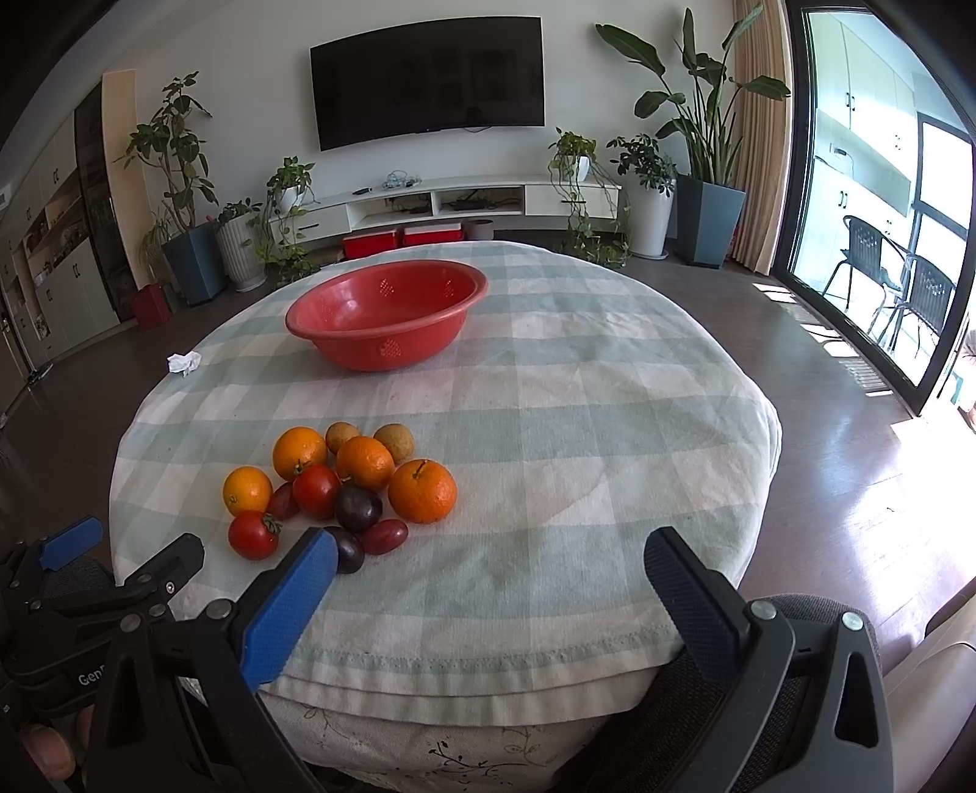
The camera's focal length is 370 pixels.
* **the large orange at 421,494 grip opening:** 4 centimetres.
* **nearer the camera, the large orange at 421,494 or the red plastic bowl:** The large orange.
